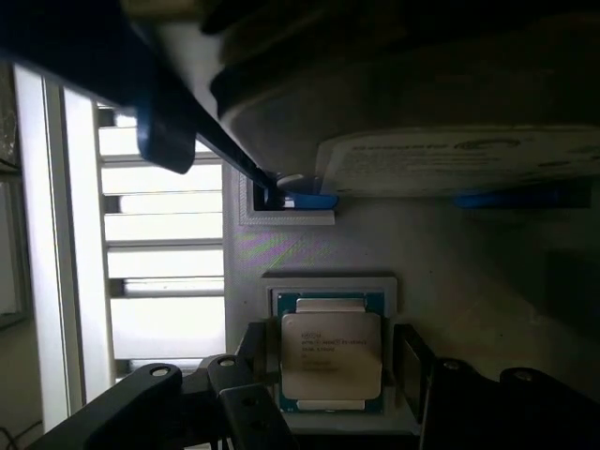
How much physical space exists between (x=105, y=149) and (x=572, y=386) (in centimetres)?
24.0

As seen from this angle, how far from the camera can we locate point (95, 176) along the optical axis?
172 mm

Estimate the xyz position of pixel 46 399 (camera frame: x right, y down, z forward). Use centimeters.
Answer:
(-12.3, 8.3, 17.7)

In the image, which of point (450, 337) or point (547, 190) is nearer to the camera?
point (547, 190)

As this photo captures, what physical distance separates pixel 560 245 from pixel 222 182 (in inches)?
5.98

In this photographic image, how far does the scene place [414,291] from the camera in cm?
16.4

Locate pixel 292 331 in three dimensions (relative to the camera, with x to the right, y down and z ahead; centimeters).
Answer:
(-0.3, 4.2, 15.3)

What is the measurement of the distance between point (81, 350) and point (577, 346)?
0.761 ft

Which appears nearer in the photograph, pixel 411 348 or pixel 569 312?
pixel 411 348

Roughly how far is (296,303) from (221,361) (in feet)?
0.171

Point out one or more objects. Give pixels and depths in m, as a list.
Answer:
- cpu [332,351]: 0.153 m

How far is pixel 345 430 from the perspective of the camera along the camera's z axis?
6.50 inches

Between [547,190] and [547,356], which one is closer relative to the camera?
[547,190]

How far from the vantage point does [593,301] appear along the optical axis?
0.161m

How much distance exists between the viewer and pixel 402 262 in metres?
0.163

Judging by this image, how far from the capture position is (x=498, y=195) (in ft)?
0.466

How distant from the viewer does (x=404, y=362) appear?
0.131 m

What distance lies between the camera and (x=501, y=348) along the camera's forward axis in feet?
0.541
